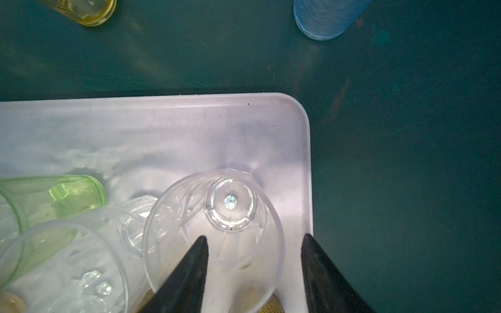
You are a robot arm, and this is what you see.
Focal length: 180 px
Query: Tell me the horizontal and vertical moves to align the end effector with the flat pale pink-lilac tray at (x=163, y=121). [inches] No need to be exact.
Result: About 4 inches left and 1 inch up.
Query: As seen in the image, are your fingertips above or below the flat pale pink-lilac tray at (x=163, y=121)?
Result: The fingertips appear below the flat pale pink-lilac tray at (x=163, y=121) in the image.
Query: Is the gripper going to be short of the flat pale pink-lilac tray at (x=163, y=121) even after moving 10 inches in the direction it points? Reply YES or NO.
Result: NO.
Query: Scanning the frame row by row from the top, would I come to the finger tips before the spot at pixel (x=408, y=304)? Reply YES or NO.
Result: YES.
